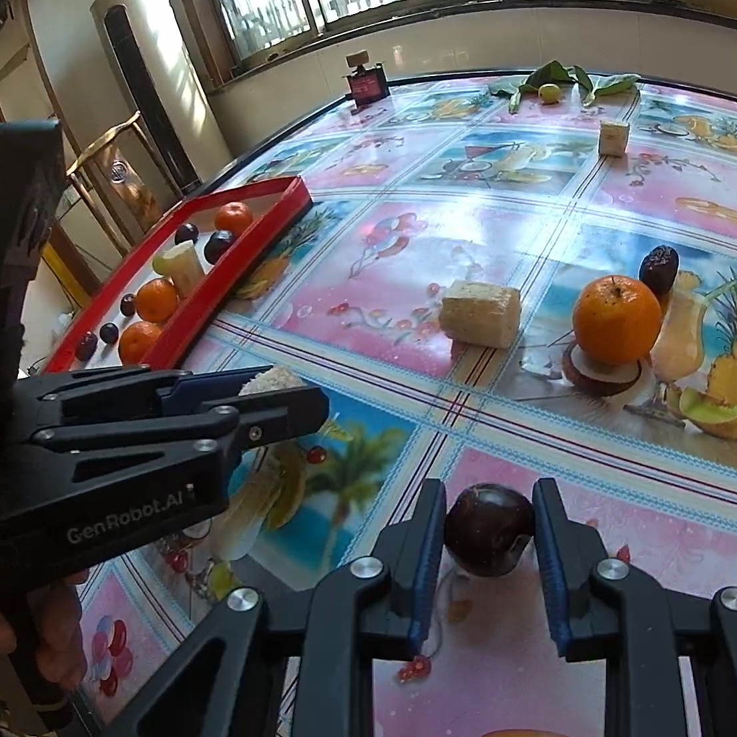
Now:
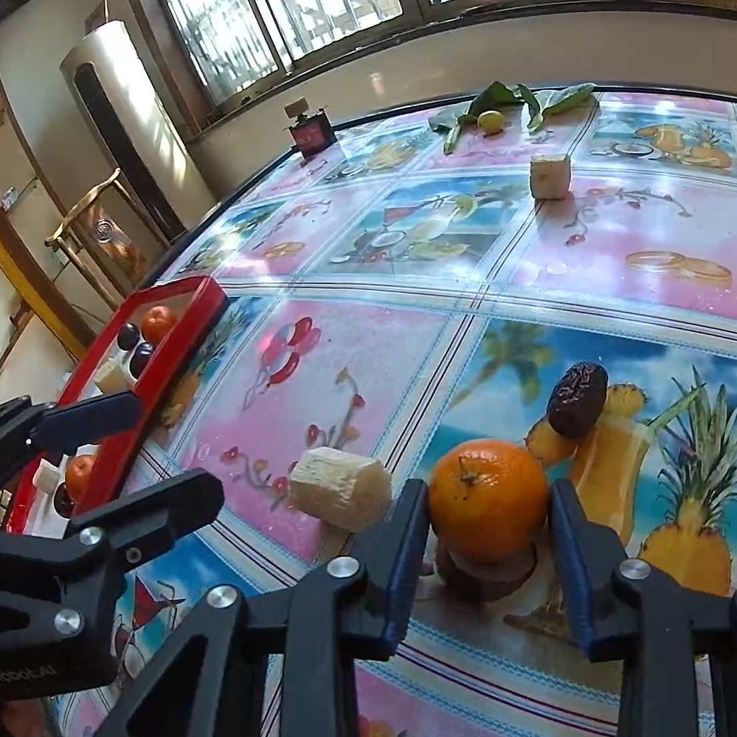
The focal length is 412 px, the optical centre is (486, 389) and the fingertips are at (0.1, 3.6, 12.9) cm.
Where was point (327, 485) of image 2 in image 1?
[484, 298]
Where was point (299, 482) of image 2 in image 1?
[454, 298]
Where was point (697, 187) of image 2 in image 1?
[724, 164]
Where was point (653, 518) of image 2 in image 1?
[717, 349]
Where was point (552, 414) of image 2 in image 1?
[645, 273]
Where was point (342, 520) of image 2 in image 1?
[490, 332]
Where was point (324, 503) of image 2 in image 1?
[480, 313]
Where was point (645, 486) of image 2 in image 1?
[708, 331]
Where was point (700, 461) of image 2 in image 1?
out of view
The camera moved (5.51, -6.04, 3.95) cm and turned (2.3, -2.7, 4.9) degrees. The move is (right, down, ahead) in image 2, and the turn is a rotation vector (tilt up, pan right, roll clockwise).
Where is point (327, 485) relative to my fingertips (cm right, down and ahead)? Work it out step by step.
Match in image 1: (484, 298)
Lens distortion: small
With the camera's turn undone = (484, 298) rotated by (-2.3, 2.7, -4.9) degrees = (496, 315)
Disparity in y = 315 − 485 = -170 px
Pixels from centre = 315 − 389 = -74 px
Depth = (focal length × move down − pixels from centre × move ahead) ÷ disparity = (412 × (-6.04) − (-74) × 3.95) ÷ (-170) = (-2488.48 − (-292.3)) ÷ (-170) = -2196.18 ÷ (-170) = 12.9 cm
Right of the camera ≈ -5.4 cm
Down from the camera ≈ 3.3 cm
Offset = (right, down, depth) − fingertips = (-5.4, 3.3, 12.9) − (0.1, 3.6, 12.9) = (-5.5, -0.3, 0.0) cm
Between the fingers? no
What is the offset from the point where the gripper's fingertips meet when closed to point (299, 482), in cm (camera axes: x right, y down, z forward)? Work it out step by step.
Match in image 1: (454, 298)
Lens distortion: too large to triangulate
Estimated depth ≈ 12.6 cm
Right of the camera ≈ -6.3 cm
Down from the camera ≈ 3.1 cm
Offset = (right, down, depth) − fingertips = (-6.3, 3.1, 12.6) − (0.1, 3.6, 12.9) = (-6.4, -0.5, -0.3) cm
Between the fingers? no
